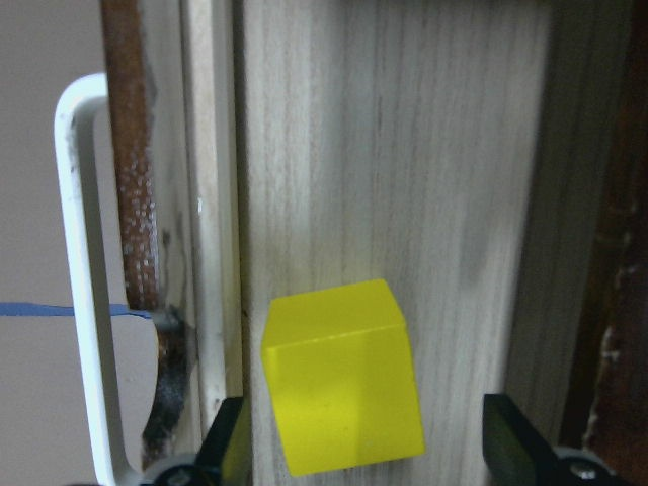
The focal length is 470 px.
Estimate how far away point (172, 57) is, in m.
0.128
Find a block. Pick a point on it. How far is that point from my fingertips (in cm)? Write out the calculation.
Where the fingertips would meet: pixel (363, 413), depth ≈ 16.0 cm
Block: pixel (336, 351), depth ≈ 15.4 cm
Ahead = object depth - fingertip depth = 15.4 - 16.0 = -0.6 cm
Right of the fingertips ≈ -0.9 cm
Down from the fingertips ≈ -2.2 cm
Total distance = √(ahead² + right² + down²) = √((-0.6)² + (-0.9)² + (-2.2)²) = 2.5 cm
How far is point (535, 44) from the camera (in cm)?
18.0
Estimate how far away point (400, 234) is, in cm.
19.6
